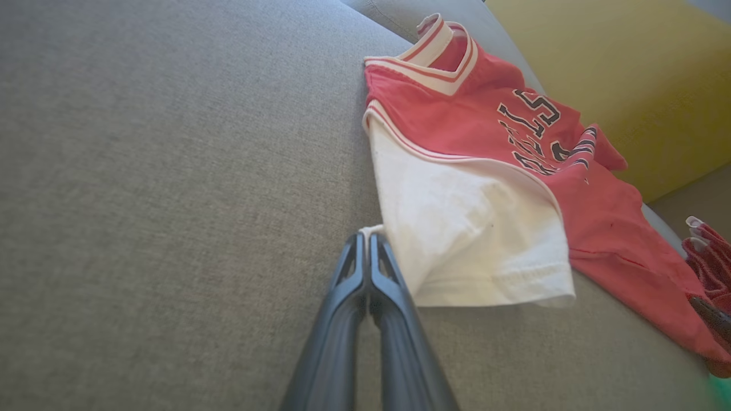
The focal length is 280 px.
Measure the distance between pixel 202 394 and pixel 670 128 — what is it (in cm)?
89.8

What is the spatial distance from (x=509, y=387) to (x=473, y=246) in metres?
0.070

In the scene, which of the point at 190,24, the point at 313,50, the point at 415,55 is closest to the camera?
the point at 190,24

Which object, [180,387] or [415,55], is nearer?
[180,387]

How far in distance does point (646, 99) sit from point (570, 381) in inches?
28.33

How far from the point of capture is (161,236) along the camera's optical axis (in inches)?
3.70

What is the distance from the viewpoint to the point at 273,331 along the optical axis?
0.316 ft

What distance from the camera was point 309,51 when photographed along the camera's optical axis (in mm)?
193

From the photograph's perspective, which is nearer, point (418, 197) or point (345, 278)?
point (345, 278)

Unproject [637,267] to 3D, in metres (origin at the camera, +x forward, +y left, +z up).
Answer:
(0.221, -0.224, -0.042)

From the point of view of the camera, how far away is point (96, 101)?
10.7 centimetres

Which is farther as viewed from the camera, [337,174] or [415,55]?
[415,55]

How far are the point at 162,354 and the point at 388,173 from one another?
11.4 cm

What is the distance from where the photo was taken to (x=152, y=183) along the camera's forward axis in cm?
10.1

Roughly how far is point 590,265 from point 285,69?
0.851 ft

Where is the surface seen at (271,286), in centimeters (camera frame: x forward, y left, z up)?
(10.3, 3.5, -2.6)

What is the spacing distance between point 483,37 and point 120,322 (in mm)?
824

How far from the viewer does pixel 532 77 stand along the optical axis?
0.722 m

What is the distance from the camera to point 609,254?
215 millimetres

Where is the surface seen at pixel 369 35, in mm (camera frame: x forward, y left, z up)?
(261, -3, 172)

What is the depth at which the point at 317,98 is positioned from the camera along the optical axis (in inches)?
6.59

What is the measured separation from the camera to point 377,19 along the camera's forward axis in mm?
476

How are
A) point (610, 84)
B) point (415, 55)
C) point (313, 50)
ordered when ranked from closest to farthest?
point (313, 50), point (415, 55), point (610, 84)
